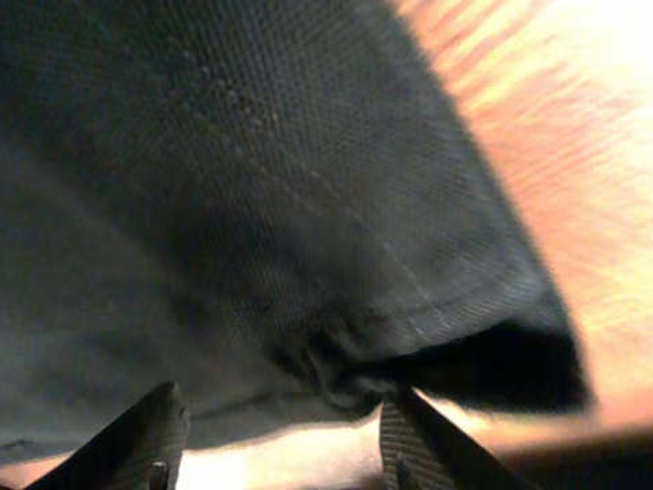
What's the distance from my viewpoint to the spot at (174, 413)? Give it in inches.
3.5in.
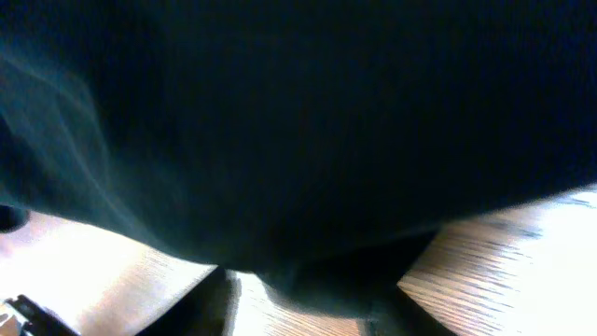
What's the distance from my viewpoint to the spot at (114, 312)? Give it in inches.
10.8in.
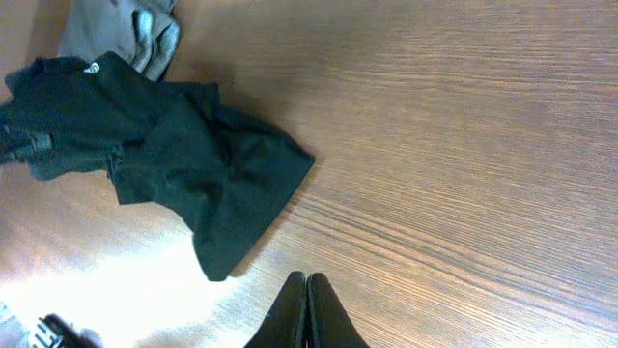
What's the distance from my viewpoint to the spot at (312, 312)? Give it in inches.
2.7in.
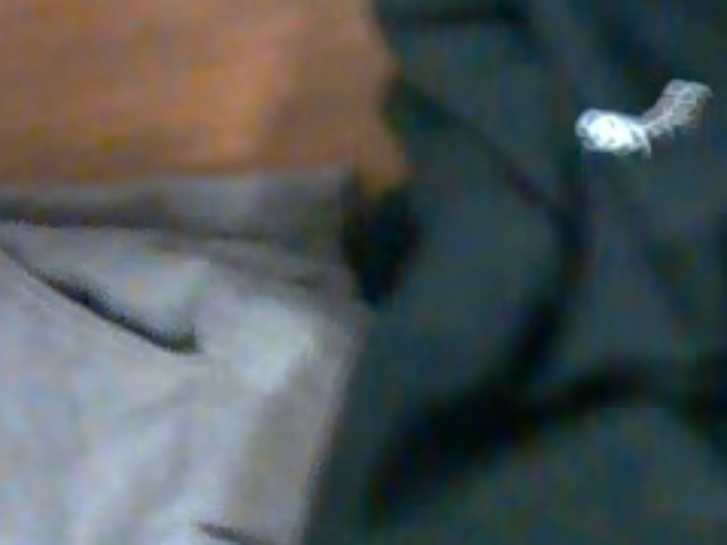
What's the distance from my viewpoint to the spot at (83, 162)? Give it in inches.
15.6in.
